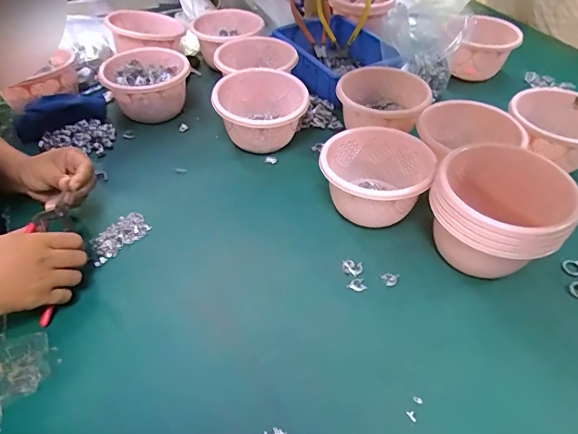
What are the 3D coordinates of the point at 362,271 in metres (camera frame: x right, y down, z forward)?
(0.094, 0.070, 0.526)

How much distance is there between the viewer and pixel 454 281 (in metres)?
0.520

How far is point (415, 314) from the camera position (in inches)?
19.08

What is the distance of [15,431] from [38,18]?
1.157 meters

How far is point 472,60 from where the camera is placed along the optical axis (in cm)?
79.9

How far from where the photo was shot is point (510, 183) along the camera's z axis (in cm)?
50.8

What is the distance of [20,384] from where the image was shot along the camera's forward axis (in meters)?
0.425

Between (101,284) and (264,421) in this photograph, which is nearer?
(264,421)

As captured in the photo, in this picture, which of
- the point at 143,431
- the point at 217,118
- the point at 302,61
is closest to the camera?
the point at 143,431

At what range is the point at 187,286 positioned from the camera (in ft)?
1.655

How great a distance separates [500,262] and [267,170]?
0.357 metres

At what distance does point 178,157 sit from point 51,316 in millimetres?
311

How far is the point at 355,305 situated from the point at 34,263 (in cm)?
36.1

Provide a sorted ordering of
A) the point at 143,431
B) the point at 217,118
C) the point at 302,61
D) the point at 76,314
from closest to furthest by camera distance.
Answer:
the point at 143,431, the point at 76,314, the point at 217,118, the point at 302,61

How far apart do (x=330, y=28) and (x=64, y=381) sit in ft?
2.760

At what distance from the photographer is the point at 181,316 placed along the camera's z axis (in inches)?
18.83

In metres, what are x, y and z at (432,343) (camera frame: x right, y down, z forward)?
(0.161, 0.141, 0.461)

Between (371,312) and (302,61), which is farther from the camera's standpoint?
(302,61)

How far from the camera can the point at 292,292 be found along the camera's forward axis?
49.8 centimetres

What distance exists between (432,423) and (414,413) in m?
0.018

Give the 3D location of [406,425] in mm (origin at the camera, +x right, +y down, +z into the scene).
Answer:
(113, 202, 397)

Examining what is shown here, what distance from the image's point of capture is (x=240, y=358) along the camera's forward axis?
0.445m

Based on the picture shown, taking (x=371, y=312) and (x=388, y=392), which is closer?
(x=388, y=392)
